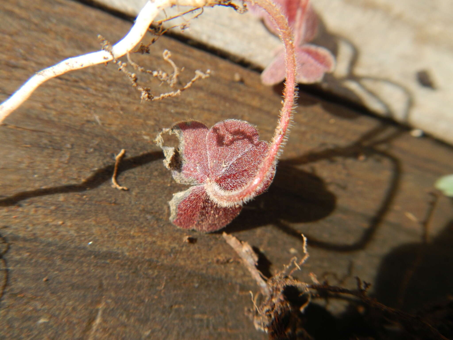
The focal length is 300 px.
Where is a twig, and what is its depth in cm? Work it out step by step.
Location: (248, 260)
Opposite edges: (223, 231), (269, 293)
Size in pixels = √((269 − 223)² + (293 − 231)²) = 77 px
Real size ≈ 1.3 cm
Distance = focal length × real size / size in pixels = 300 × 1.3 / 77 = 5.1 cm
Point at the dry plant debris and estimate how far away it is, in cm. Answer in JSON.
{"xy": [116, 170], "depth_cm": 4.8}
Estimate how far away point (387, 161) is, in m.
0.069
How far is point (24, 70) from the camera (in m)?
0.047
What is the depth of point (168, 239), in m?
0.048
